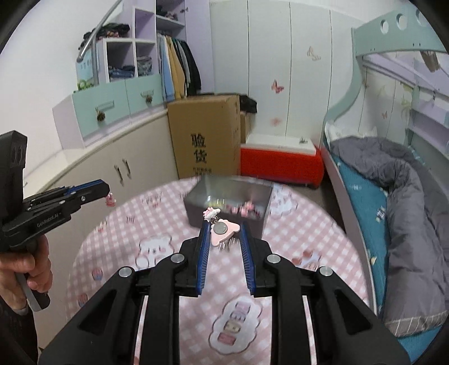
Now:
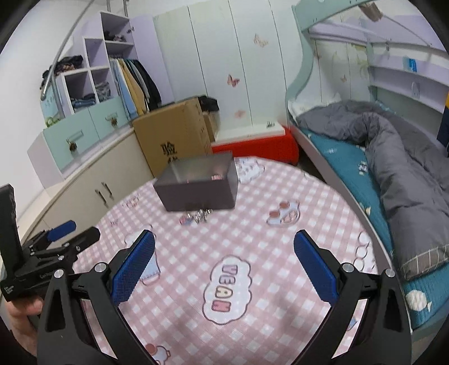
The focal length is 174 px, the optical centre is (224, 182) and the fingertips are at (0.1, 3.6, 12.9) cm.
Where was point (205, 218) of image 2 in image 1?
[228, 247]
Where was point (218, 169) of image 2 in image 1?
[253, 195]
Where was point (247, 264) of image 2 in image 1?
[259, 307]
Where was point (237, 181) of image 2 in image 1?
[268, 213]
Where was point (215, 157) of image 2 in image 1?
[253, 182]
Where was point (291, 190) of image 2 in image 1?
[317, 239]
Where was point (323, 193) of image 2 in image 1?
[344, 250]
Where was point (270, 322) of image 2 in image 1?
[264, 360]
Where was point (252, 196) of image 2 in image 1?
[279, 235]
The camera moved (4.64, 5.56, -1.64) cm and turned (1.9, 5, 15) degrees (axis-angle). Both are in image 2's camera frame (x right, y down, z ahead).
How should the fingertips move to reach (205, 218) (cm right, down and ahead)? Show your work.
In image 1: (228, 247)
Lens distortion: too large to triangulate
Estimated depth ≈ 30.2 cm
Right of the camera = (x - centre x) × depth / focal length = (205 - 224) × 30.2 / 174 = -3.3 cm
Down from the camera = (y - centre y) × depth / focal length = (218 - 182) × 30.2 / 174 = 6.2 cm
From the fingertips = (right, down, depth) - fingertips = (-3.3, 6.2, 30.2) - (0.1, 3.6, 12.9) = (-3.4, 2.6, 17.3) cm
Between the fingers? no
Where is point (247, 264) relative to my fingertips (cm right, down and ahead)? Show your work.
In image 1: (259, 307)
Lens distortion: too large to triangulate
Estimated depth ≈ 21.0 cm
Right of the camera ≈ 3.1 cm
Down from the camera ≈ 10.8 cm
From the fingertips = (right, down, depth) - fingertips = (3.1, 10.8, 21.0) - (0.1, 3.6, 12.9) = (3.0, 7.2, 8.1) cm
Between the fingers? no
